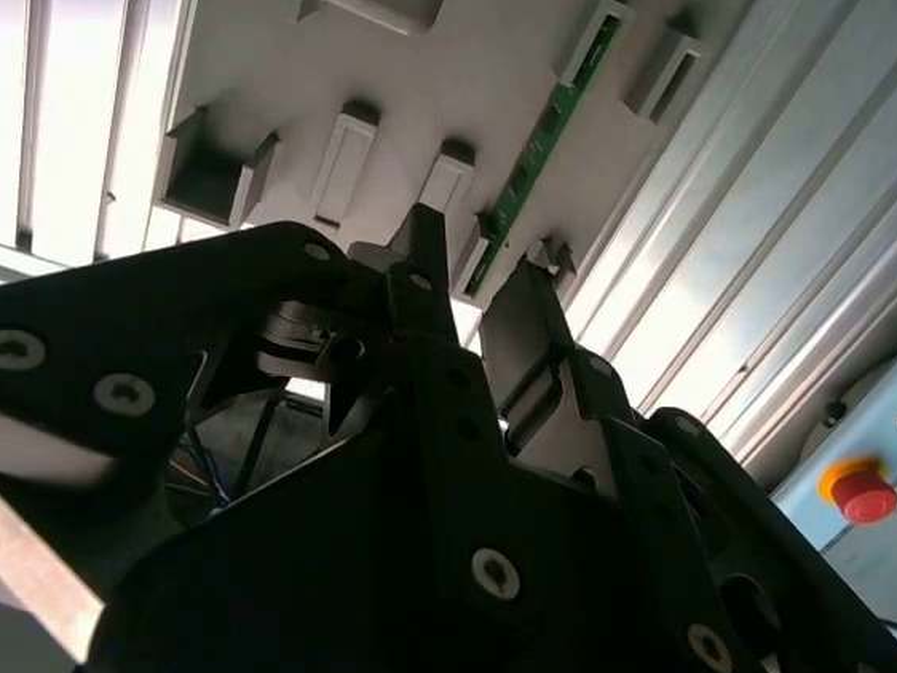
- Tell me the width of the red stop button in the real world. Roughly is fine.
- Approx. 0.03 m
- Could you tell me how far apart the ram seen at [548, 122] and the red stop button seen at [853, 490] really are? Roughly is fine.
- Approx. 0.26 m
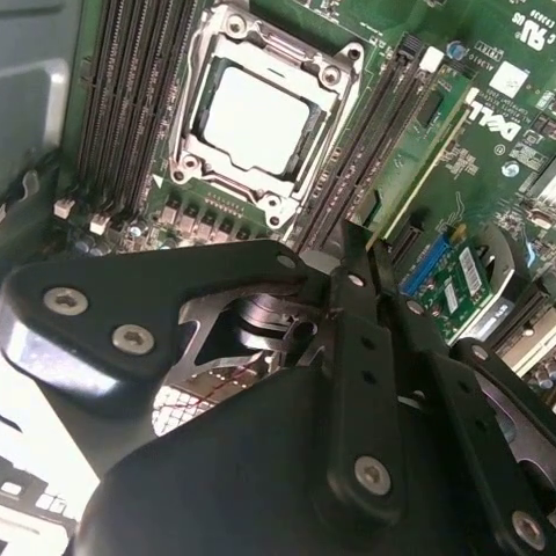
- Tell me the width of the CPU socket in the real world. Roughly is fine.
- Approx. 0.08 m
